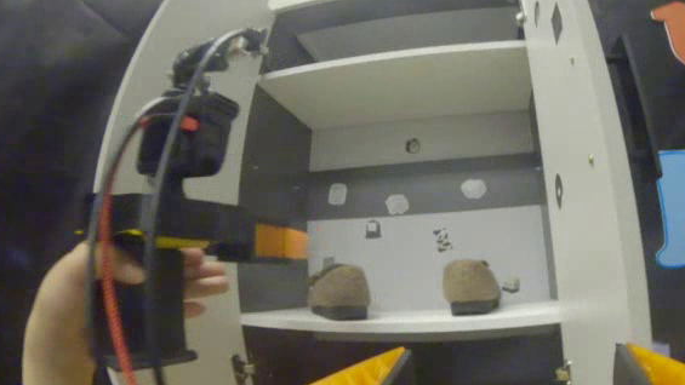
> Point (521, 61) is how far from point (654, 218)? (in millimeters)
515 millimeters.
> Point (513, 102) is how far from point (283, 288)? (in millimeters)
628 millimeters.
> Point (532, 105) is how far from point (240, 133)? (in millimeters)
560 millimeters.
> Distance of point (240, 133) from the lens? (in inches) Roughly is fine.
25 inches.
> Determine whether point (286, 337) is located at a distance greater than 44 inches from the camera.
No.
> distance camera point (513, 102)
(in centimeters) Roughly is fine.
72 centimeters.
